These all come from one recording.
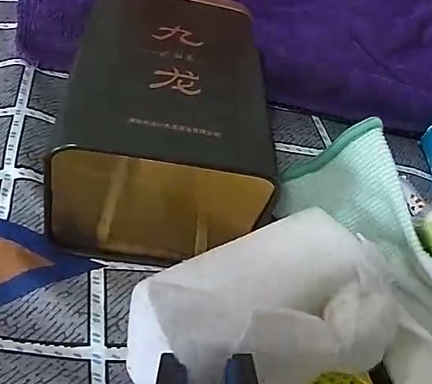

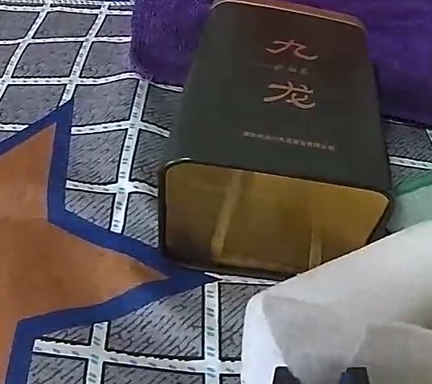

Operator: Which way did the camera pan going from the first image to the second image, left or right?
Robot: Left
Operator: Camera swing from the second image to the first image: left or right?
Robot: Right
